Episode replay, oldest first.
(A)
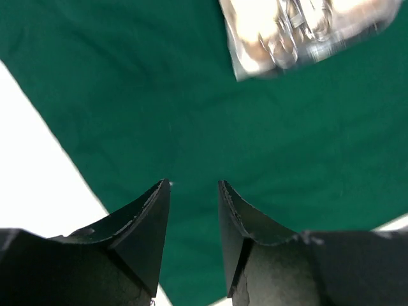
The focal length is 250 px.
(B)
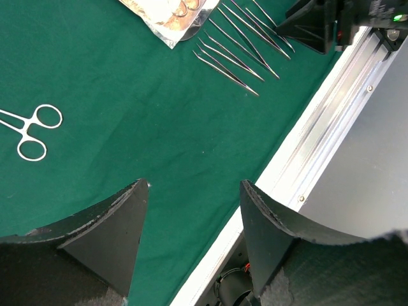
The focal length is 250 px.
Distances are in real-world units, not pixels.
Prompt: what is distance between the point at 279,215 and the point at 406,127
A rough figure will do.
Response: 575 mm.

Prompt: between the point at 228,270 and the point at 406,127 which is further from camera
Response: The point at 406,127.

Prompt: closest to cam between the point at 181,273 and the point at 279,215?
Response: The point at 279,215.

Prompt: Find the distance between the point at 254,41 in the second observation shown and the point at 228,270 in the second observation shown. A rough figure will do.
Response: 363 mm.

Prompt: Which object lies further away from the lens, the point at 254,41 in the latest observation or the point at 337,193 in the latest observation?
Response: The point at 337,193 in the latest observation.

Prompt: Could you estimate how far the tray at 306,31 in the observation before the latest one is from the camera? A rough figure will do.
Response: 244 mm.

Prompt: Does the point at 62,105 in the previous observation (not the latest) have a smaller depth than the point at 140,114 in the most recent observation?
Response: Yes.

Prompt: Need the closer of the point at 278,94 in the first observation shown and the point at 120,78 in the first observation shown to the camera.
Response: The point at 120,78 in the first observation shown.

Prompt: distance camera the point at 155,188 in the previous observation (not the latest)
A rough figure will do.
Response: 125 mm.

